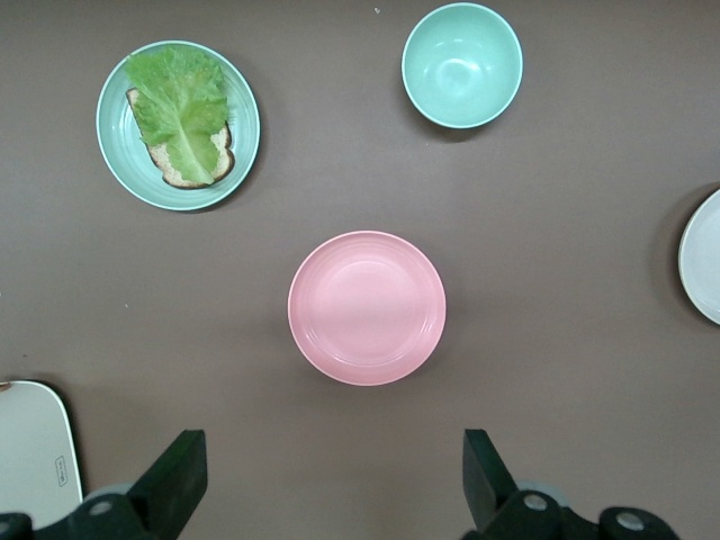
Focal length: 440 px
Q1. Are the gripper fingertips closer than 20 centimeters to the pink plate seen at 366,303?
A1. nope

